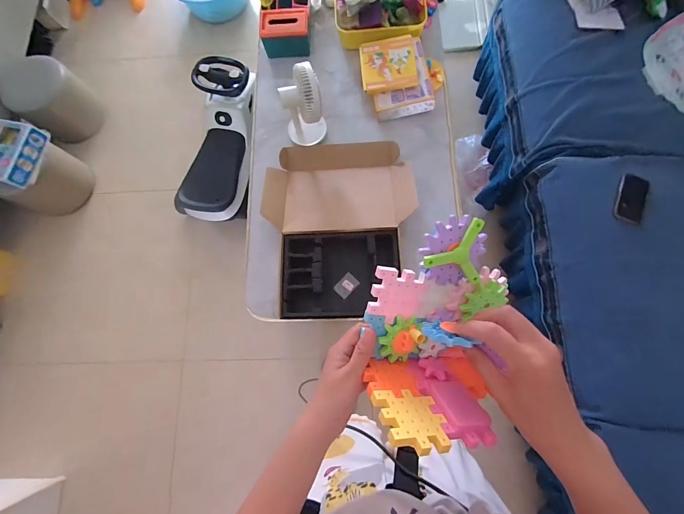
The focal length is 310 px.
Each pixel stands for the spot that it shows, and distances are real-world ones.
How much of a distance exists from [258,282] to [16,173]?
3.465 feet

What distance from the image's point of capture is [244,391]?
1.232 metres

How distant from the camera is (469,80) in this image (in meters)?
1.473

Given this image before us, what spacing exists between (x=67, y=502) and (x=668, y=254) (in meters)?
2.300

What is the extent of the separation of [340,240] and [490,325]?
0.697 meters

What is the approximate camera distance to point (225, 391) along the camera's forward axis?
4.109ft

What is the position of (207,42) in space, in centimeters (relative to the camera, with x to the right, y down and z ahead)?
(-79.5, -126.4, 182.7)

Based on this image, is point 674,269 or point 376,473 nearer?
point 376,473

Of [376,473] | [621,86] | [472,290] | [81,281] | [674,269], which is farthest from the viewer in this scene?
[81,281]

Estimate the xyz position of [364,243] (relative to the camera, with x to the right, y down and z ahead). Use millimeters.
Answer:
(67, -40, 936)

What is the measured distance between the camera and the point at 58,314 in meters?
1.429

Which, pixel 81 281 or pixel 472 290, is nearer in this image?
pixel 472 290

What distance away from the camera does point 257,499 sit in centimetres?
29.4

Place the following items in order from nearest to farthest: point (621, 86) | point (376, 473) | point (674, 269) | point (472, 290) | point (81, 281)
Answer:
1. point (472, 290)
2. point (376, 473)
3. point (674, 269)
4. point (621, 86)
5. point (81, 281)

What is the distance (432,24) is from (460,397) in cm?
136.4

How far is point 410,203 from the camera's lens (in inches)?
36.87

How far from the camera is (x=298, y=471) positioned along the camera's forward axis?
12.14 inches

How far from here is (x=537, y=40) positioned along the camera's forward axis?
1.127 metres

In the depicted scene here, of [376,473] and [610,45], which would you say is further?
[610,45]

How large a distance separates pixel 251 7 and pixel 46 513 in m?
2.551

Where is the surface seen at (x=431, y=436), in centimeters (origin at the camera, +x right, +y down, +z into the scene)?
(8.0, 16.0, 27.6)

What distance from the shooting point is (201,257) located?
1.458m

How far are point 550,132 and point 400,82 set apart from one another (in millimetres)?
530
